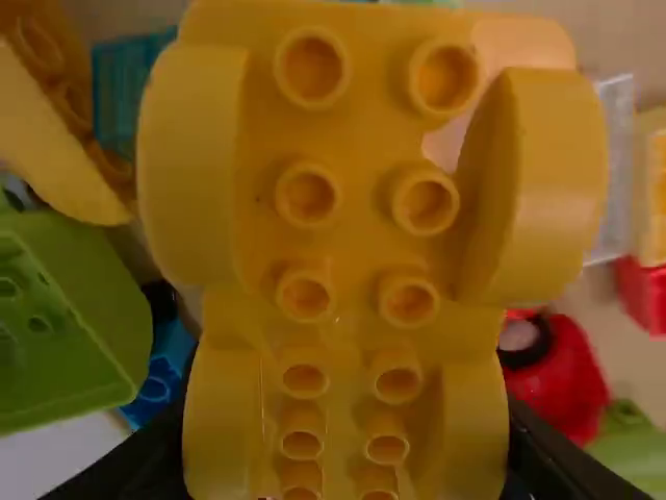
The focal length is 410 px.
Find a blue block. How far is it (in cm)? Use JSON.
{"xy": [123, 61], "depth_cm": 11.4}
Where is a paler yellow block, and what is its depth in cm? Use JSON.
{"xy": [49, 146], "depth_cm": 10.9}
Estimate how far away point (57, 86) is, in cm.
10.8
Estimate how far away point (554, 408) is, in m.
0.152
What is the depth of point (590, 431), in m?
0.151
